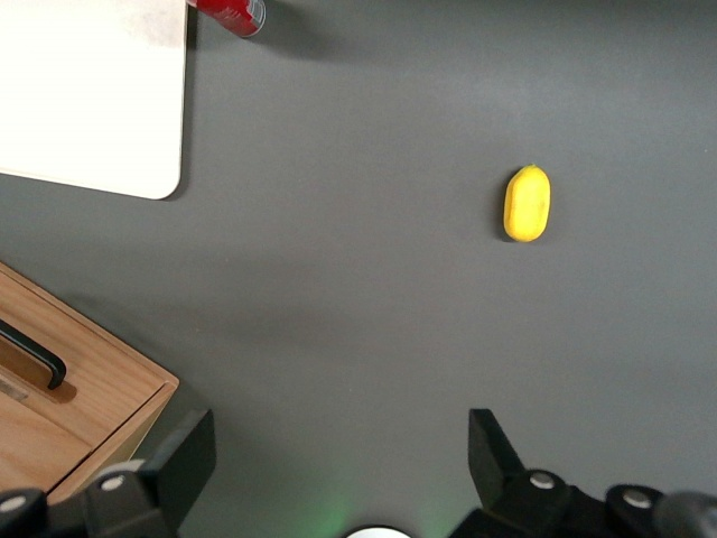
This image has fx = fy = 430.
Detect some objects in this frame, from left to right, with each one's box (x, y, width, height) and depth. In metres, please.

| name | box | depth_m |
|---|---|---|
| wooden drawer box | [0, 265, 178, 237] | 0.507 |
| white board | [0, 0, 187, 200] | 0.512 |

